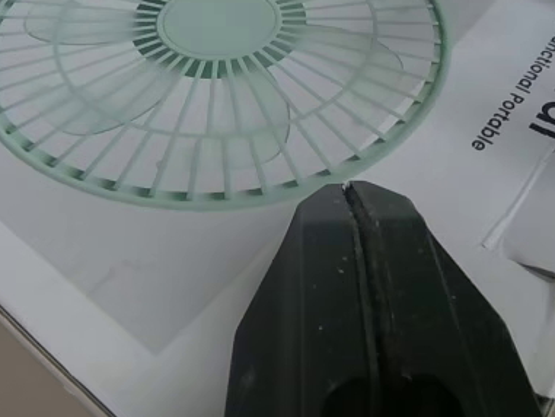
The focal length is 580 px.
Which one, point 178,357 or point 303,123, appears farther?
point 303,123

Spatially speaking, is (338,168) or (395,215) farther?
(338,168)

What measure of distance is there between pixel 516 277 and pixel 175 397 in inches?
2.27

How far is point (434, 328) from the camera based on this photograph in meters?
0.062

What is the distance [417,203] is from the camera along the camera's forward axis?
0.348ft

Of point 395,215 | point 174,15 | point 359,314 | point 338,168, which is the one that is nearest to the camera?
point 359,314

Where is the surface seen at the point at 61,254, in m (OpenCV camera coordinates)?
(-0.036, 0.007, 0.099)

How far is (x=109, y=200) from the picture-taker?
106 mm

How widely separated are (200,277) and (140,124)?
0.039 metres

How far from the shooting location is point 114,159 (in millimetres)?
112

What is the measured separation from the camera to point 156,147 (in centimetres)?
11.4

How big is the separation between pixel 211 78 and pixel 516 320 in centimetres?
7.9

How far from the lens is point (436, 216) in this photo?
0.342 ft

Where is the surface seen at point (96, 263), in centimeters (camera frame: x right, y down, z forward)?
(-3.0, 0.9, 9.8)

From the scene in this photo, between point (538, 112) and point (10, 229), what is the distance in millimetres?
106

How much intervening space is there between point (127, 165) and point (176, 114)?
0.016 metres

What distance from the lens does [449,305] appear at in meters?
0.065

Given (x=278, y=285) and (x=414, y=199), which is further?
(x=414, y=199)

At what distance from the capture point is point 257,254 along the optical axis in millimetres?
99

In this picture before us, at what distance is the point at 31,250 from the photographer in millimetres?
99

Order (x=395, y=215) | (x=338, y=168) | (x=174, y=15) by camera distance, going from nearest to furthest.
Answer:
(x=395, y=215) → (x=338, y=168) → (x=174, y=15)

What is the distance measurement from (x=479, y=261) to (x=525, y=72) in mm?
56

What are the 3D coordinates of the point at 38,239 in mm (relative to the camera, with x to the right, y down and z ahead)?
(-40, 5, 100)
